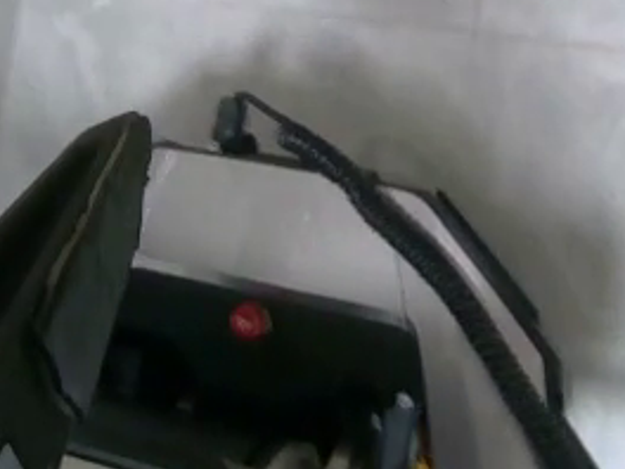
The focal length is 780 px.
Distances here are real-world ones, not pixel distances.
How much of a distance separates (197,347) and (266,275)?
0.081 metres

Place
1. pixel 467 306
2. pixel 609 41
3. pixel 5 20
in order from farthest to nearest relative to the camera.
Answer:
1. pixel 5 20
2. pixel 609 41
3. pixel 467 306

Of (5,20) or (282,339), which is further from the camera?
(5,20)

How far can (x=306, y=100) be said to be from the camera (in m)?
0.851

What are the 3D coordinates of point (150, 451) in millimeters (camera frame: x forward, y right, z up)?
(421, -82, -110)

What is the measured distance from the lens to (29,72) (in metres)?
0.977

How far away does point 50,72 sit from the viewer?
3.170ft

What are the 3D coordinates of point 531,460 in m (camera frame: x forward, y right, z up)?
(0.532, 0.149, -0.153)

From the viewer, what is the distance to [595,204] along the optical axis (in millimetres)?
749

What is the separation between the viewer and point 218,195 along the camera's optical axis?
60.1 cm

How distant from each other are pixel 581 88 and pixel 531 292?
0.692 ft

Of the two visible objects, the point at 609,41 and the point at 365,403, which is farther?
the point at 609,41

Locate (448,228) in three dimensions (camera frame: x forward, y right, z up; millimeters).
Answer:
(550, 97, 5)

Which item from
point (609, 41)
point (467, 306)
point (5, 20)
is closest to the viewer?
point (467, 306)

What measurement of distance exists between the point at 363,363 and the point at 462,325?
78 millimetres

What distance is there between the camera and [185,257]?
61.5 centimetres

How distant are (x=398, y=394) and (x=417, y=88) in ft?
1.204

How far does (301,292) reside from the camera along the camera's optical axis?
58.0 cm

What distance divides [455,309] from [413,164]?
29.9cm

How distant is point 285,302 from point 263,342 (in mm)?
36

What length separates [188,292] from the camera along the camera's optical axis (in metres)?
0.615

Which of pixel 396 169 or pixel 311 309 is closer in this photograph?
pixel 311 309

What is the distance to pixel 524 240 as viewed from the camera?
775mm
